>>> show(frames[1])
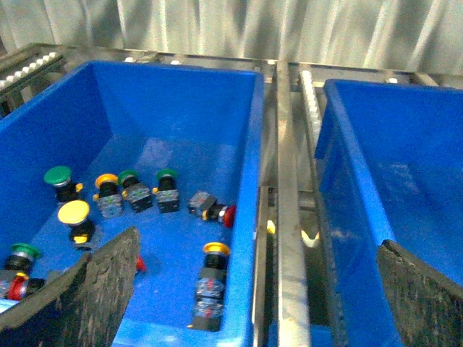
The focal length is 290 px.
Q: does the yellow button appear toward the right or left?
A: left
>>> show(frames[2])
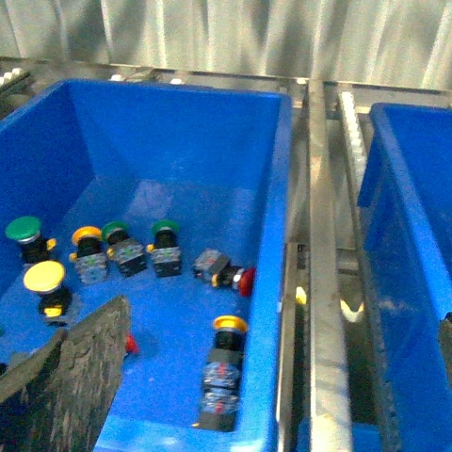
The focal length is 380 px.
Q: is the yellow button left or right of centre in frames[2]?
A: left
